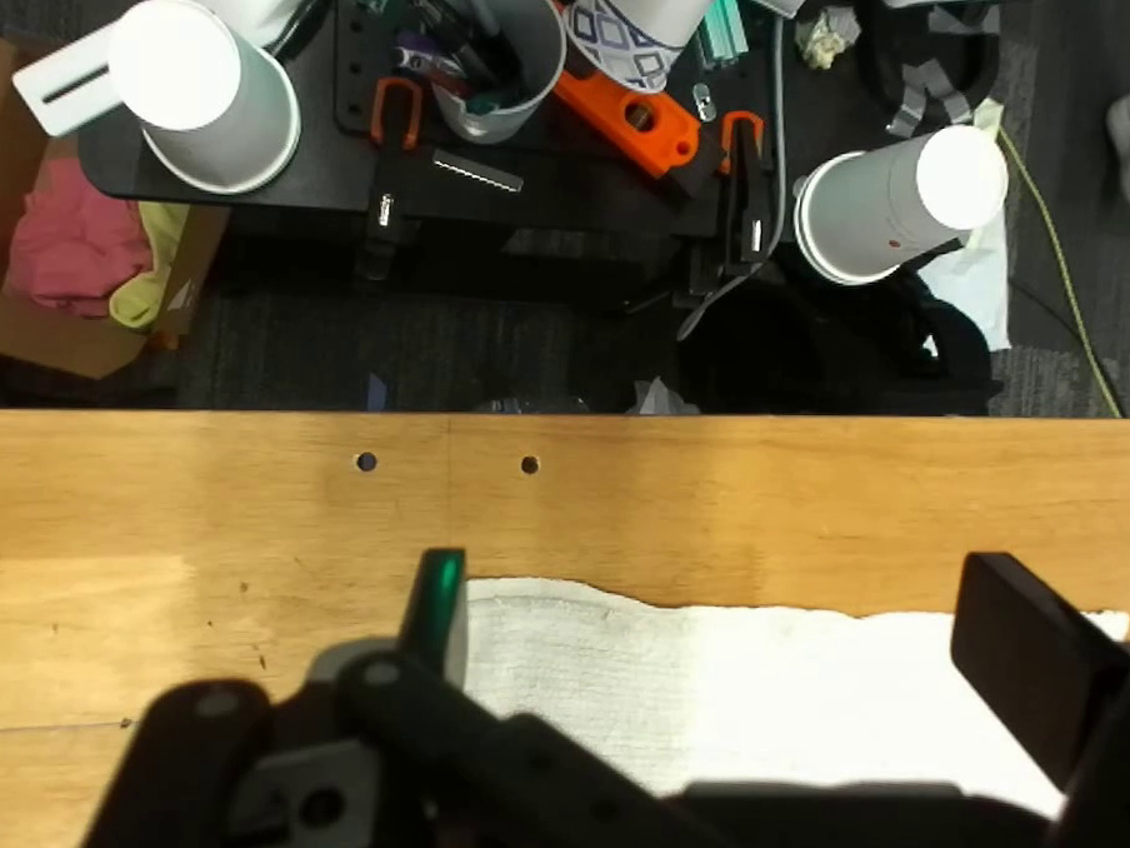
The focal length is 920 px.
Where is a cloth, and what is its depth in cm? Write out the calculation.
Position in the image: (80, 245)
Opposite edges: (21, 219), (151, 261)
Apparent span = sqrt((151 - 21)^2 + (261 - 219)^2) = 137 px
Physical span ≈ 16.6 cm
Depth = focal length * physical span / apparent span = 920 * 16.6 / 137 = 111.5 cm
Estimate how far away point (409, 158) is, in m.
0.564
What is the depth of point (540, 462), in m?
0.462
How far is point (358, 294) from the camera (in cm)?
133.8
